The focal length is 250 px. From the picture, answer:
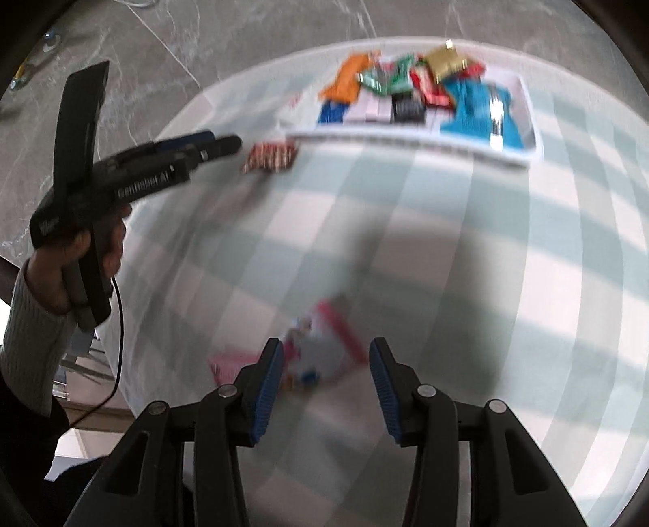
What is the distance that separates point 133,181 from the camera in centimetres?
10.3

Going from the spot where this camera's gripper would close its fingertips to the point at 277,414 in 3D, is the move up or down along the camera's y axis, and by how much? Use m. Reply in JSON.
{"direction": "down", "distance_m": 0.058}

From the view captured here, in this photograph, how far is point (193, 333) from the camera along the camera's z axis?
0.211 meters

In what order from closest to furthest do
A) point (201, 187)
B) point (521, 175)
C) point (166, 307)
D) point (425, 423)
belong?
point (425, 423)
point (521, 175)
point (166, 307)
point (201, 187)

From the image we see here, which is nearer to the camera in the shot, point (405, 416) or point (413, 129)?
point (405, 416)

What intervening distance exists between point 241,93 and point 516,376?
2.064 feet

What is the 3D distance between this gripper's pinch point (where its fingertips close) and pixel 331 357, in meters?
0.013

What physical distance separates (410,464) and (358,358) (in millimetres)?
79

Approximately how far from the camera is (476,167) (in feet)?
0.552

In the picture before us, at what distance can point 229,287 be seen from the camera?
21.3 centimetres

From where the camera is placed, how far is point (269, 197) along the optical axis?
238 mm

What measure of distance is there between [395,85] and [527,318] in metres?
0.229

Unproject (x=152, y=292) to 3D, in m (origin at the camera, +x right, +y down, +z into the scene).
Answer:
(-0.224, 0.014, 0.263)

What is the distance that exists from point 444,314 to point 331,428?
0.103m

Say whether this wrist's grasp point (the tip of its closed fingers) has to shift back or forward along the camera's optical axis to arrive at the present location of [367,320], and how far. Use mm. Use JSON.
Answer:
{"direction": "forward", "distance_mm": 31}

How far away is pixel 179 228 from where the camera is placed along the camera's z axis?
28.7 centimetres

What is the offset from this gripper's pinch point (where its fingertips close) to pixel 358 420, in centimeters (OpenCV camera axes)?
(1.9, 5.1, 0.8)

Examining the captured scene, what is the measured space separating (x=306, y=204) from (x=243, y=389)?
174 mm

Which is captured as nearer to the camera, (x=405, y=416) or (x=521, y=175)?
(x=405, y=416)

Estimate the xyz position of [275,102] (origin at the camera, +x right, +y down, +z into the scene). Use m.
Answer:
(-0.086, -0.304, 0.336)

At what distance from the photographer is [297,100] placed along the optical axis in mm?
227

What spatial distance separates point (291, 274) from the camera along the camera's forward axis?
0.637 ft

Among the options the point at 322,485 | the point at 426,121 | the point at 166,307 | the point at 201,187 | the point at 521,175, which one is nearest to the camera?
the point at 322,485

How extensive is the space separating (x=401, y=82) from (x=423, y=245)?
16.5 centimetres

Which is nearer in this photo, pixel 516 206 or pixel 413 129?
pixel 516 206

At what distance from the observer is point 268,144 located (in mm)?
248

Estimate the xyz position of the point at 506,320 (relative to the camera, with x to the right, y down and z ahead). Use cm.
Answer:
(11.4, 2.4, 12.5)
